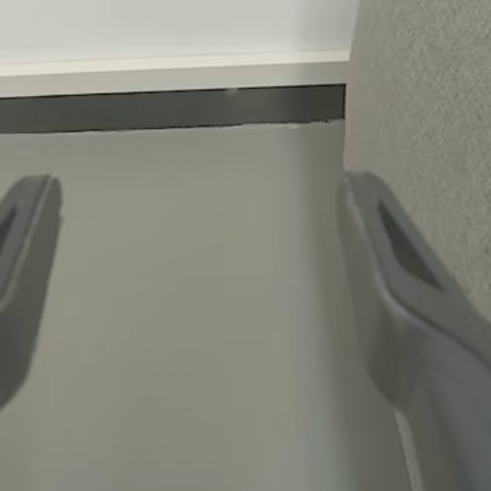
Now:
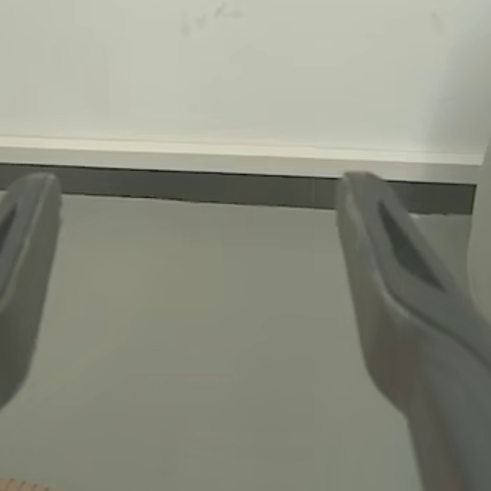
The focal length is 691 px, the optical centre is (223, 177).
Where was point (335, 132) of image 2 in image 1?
[192, 37]
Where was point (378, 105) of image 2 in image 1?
[237, 0]
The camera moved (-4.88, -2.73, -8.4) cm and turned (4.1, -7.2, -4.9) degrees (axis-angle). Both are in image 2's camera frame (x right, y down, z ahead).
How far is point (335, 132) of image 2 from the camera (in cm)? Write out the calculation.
Same point in image 1: (192, 37)
Lens distortion: small
Corrected for the turn = (192, 37) rotated by (-4.1, 7.2, 4.9) degrees = (289, 89)
Disparity in x = 289 − 335 = -46 px
Pixels from centre = 289 − 223 = 66 px
Depth = (focal length × move right − pixels from centre × move ahead) ÷ disparity = (691 × (-4.88) − 66 × (-8.4)) ÷ (-46) = (-3372.08 − (-554.4)) ÷ (-46) = -2817.68 ÷ (-46) = 61.3 cm
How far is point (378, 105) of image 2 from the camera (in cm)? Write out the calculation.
Same point in image 1: (237, 0)
Lens distortion: small
Corrected for the turn = (237, 0) rotated by (-4.1, 7.2, 4.9) degrees = (337, 56)
Disparity in y = 56 − 105 = -49 px
Pixels from centre = 56 − 177 = -121 px
Depth = (focal length × move down − pixels from centre × move ahead) ÷ disparity = (691 × (-2.73) − (-121) × (-8.4)) ÷ (-49) = (-1886.43 − 1016.4) ÷ (-49) = -2902.83 ÷ (-49) = 59.2 cm
